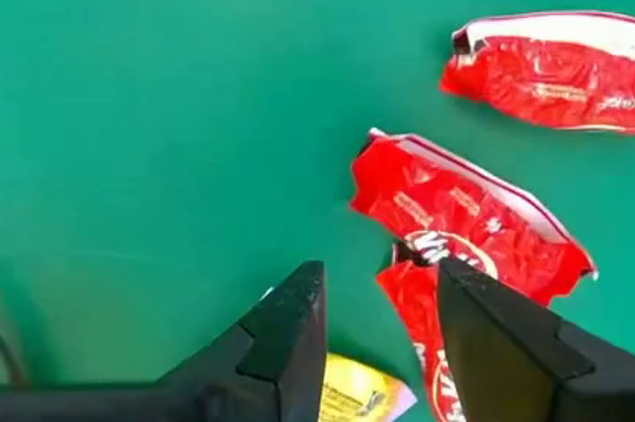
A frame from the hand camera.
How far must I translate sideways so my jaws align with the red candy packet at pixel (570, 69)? 0.062 meters to the right.
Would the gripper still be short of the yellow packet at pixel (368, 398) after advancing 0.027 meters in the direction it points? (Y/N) Y.
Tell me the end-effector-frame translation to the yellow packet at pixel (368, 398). 0.002 meters to the right / 0.070 meters down / 0.043 meters forward.
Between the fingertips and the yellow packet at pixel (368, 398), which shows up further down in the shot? The yellow packet at pixel (368, 398).
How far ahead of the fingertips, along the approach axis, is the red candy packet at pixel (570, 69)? 0.058 meters.
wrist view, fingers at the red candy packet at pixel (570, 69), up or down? Up.
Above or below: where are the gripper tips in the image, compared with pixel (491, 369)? Above.
